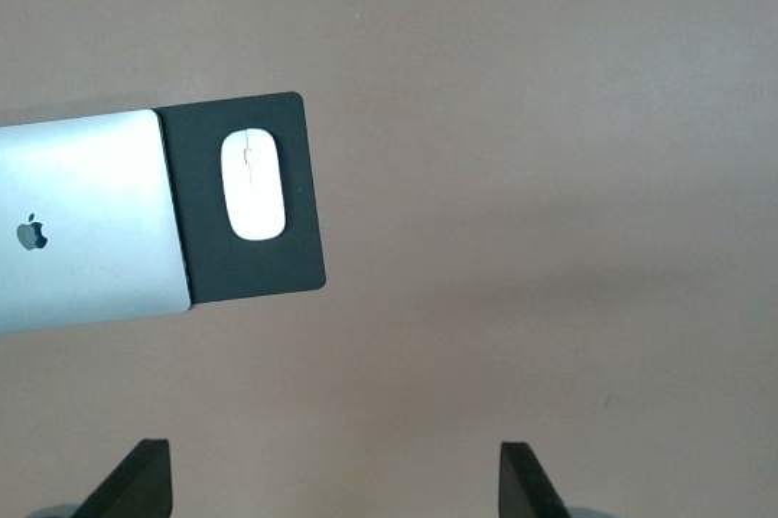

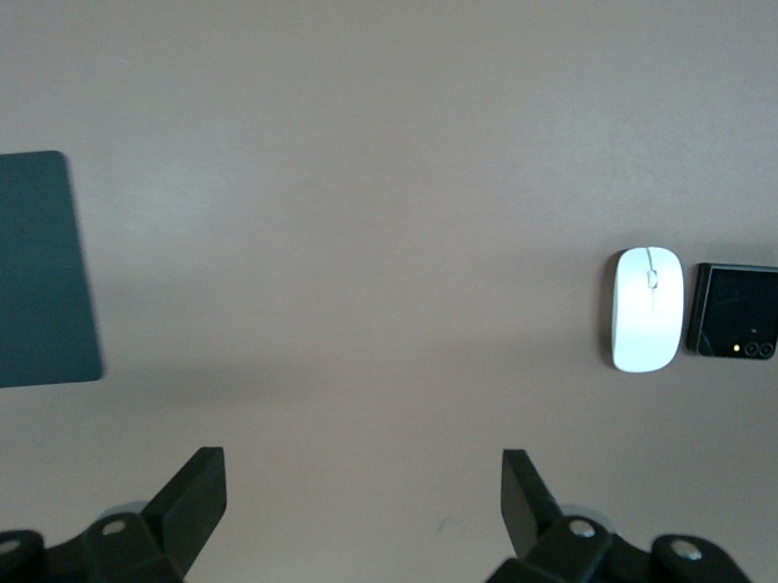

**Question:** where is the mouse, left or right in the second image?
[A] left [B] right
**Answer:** B

